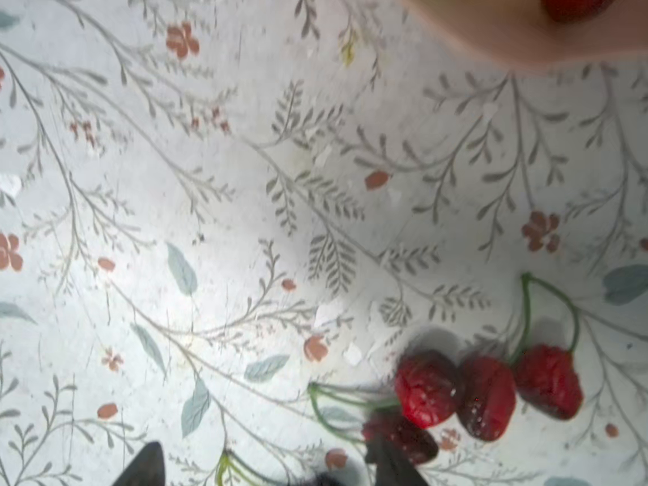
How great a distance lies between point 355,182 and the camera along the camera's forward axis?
176mm

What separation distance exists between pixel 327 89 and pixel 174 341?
5.14 inches

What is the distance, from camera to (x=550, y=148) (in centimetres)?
18.4

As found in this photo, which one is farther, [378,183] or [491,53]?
[378,183]

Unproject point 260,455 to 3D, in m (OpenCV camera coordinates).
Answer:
(-0.034, 0.102, 0.191)

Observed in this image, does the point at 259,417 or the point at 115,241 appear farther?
the point at 259,417

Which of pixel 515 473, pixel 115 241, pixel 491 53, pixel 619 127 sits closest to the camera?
pixel 491 53

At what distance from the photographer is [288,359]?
18.5 cm

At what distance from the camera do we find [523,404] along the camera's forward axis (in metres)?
0.202

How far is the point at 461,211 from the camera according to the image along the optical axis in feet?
0.604

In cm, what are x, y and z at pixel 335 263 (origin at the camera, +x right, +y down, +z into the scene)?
(0.4, 0.9, 18.1)

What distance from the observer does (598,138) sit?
18.6 cm

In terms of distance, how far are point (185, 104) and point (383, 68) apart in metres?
0.088

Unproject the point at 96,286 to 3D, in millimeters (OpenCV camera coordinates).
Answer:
(-109, 19, 168)

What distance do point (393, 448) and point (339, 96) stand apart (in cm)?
13.2

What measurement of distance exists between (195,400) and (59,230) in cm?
10.1

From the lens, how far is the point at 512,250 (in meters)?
0.190

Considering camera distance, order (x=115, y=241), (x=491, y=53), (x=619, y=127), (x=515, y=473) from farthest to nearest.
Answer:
(x=515, y=473)
(x=619, y=127)
(x=115, y=241)
(x=491, y=53)

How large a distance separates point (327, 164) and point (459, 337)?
100mm

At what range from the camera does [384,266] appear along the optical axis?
0.184 m

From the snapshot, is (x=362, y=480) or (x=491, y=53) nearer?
(x=491, y=53)

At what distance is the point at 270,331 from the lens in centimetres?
18.2

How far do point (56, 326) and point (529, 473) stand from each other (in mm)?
247
